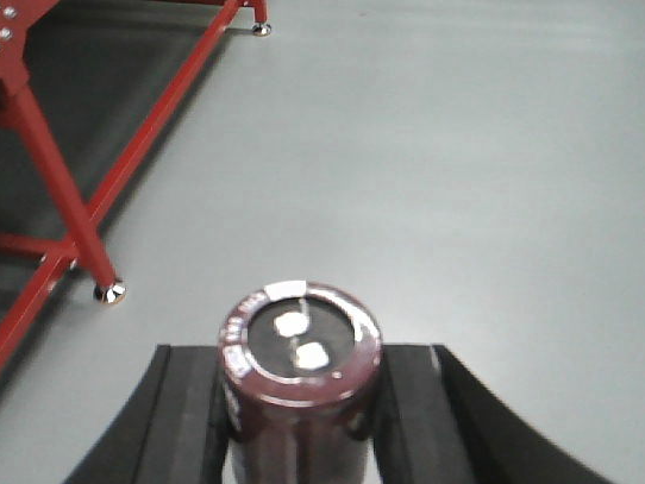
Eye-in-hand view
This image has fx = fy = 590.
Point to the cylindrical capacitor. (301,374)
